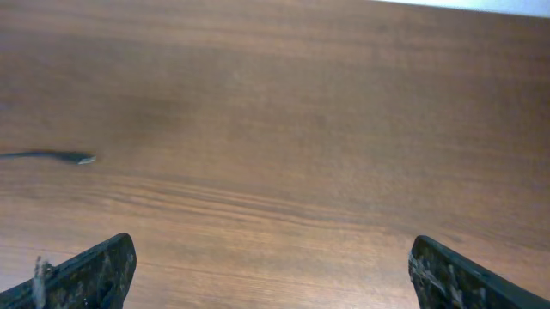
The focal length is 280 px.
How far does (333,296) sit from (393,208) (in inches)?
5.60

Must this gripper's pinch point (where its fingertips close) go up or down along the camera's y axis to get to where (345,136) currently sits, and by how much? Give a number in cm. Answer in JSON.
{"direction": "up", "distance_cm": 5.9}

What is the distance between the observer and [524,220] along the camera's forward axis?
1.260ft

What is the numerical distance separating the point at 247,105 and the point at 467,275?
0.387 meters

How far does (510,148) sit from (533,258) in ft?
0.519

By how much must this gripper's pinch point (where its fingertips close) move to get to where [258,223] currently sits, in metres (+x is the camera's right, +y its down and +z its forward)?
(-0.019, 0.058, 0.276)

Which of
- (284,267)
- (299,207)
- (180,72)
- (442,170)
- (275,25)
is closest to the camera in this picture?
(284,267)

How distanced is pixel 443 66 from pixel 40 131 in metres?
0.641

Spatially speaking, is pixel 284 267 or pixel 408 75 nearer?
pixel 284 267

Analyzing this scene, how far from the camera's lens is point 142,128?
16.19 inches

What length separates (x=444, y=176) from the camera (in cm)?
40.1

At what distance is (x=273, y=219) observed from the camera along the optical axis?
373 mm

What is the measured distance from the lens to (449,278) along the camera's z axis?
75 mm

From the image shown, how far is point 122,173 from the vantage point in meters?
0.387

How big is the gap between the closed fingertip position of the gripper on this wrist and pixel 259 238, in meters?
0.280

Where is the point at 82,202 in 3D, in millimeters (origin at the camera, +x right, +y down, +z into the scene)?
(-255, 66, 372)

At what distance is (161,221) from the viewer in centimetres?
36.7

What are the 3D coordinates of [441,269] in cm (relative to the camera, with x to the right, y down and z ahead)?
(4.7, 3.3, 7.8)

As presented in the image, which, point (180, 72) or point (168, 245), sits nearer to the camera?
point (168, 245)

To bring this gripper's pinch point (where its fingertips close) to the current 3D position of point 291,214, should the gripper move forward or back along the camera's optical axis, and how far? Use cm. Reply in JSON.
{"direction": "forward", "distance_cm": 28.2}

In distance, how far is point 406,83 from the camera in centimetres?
45.4

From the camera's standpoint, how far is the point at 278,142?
0.411 meters

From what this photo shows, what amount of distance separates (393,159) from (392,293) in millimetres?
180

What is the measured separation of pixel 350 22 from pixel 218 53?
238 mm

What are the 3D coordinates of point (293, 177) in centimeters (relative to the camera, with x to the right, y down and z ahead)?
(2.9, 3.4, 39.4)

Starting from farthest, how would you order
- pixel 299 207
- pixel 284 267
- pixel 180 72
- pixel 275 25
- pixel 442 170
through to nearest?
pixel 275 25, pixel 180 72, pixel 442 170, pixel 299 207, pixel 284 267

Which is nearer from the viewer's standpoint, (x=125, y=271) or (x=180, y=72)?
(x=125, y=271)
